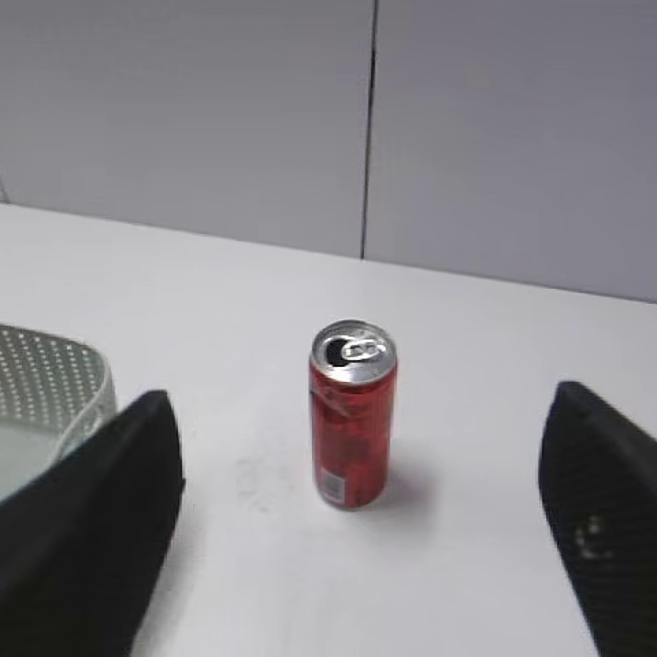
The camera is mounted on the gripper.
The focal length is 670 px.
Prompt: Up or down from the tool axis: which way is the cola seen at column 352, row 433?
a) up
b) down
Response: b

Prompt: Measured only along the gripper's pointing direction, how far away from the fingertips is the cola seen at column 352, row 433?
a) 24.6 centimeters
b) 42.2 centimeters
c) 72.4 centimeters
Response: a

